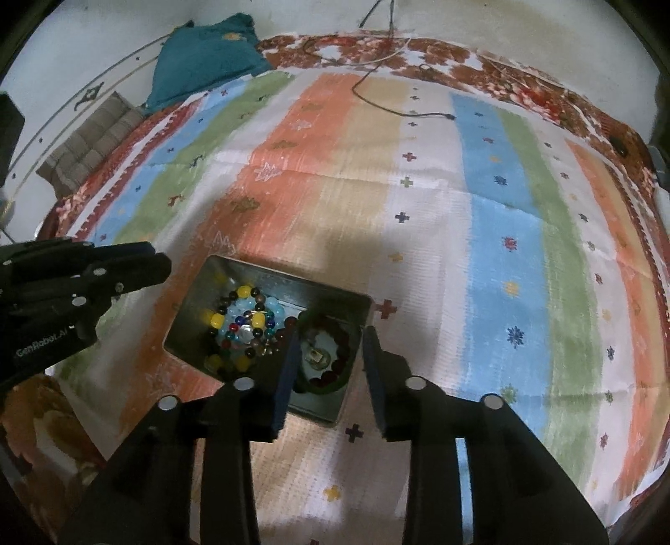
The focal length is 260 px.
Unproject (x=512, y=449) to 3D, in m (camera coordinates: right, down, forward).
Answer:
(0.050, 0.049, 0.046)

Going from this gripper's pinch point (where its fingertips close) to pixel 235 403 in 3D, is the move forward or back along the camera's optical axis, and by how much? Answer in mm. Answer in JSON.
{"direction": "back", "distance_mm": 62}

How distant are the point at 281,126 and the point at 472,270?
37.5 cm

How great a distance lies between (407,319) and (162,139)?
0.612 m

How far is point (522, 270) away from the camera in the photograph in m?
0.239

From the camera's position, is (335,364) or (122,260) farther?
(335,364)

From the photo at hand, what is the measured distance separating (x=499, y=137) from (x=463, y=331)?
398mm

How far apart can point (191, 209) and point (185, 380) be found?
0.224 meters

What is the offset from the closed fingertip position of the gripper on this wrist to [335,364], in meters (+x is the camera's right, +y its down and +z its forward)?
(0.000, 0.040, 0.082)

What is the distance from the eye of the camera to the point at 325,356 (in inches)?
8.50

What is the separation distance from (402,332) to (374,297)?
0.137 ft

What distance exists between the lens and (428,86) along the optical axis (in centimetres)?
46.4

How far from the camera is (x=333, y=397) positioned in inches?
7.78

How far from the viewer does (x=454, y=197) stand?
287 millimetres

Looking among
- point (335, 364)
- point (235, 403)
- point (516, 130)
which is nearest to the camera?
point (235, 403)

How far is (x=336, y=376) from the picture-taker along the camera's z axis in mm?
205

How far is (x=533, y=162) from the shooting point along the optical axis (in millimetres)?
333

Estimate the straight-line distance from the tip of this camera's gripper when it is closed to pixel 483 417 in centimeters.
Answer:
8.2

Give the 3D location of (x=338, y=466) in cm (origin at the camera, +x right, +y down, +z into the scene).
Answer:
(0.3, 15.2, 16.3)

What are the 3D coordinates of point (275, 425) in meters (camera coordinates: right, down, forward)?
(-0.018, 0.045, 0.067)

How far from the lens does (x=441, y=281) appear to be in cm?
24.0

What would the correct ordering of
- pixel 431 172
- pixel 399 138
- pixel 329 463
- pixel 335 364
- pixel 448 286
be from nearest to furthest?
pixel 329 463, pixel 335 364, pixel 448 286, pixel 431 172, pixel 399 138

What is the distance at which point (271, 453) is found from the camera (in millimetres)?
170

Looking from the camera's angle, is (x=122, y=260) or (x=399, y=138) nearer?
(x=122, y=260)

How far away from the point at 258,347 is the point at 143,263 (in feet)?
0.416

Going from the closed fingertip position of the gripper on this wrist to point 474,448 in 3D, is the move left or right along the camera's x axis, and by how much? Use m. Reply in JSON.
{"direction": "right", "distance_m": 0.040}
